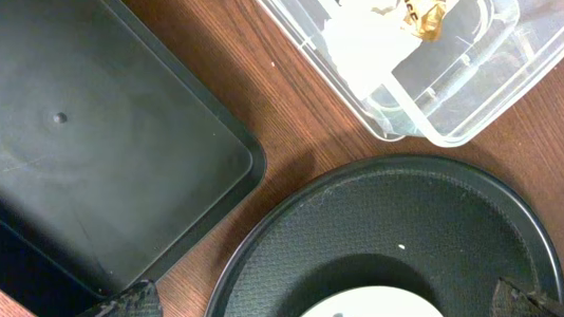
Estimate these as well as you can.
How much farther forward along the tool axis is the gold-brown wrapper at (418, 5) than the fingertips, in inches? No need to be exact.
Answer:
Approximately 9 in.
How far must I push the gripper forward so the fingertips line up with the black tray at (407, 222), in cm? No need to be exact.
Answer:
20 cm.
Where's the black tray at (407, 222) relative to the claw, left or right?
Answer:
The black tray at (407, 222)? right.
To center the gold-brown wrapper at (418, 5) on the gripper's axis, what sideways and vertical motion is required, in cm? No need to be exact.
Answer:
It's 7 cm right and 7 cm up.
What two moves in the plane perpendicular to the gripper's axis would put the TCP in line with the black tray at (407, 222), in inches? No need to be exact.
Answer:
Move 3 in right and 4 in down.
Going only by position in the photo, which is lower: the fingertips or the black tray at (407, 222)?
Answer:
The fingertips are lower in the photo.
